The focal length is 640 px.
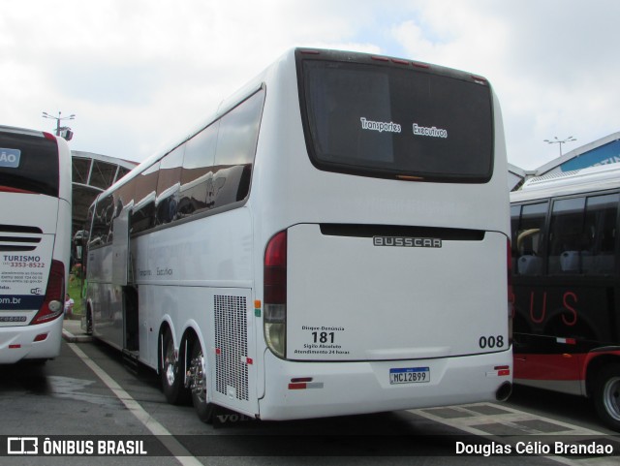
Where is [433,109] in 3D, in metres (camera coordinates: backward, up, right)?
(-6.06, 1.16, 1.16)

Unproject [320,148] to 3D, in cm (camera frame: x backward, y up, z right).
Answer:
(-546, 71, 9)

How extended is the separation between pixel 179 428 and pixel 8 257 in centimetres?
356

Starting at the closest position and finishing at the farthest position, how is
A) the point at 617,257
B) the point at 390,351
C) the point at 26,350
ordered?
the point at 390,351, the point at 617,257, the point at 26,350

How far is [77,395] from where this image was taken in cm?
862

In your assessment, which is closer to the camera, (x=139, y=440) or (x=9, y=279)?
(x=139, y=440)

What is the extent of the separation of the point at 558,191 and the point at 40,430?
6.70 metres

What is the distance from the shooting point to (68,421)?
23.0ft

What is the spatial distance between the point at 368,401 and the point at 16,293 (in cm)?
540

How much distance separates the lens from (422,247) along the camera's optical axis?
5.75 metres

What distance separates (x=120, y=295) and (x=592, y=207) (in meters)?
7.38

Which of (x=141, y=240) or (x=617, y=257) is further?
(x=141, y=240)

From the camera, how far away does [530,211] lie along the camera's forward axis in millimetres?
8727

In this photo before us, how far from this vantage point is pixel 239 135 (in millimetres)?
6258

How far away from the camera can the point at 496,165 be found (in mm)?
6293

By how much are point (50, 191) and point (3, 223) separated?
764 millimetres

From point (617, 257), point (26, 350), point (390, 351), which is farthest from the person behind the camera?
point (26, 350)

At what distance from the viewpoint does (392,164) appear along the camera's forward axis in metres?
5.74

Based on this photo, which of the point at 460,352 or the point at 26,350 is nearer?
the point at 460,352

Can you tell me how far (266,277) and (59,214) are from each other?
4.83 meters

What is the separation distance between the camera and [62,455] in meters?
5.78

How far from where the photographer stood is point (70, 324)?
71.7 ft

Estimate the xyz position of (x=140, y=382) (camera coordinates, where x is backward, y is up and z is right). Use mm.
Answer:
(-9977, -2312, -2619)
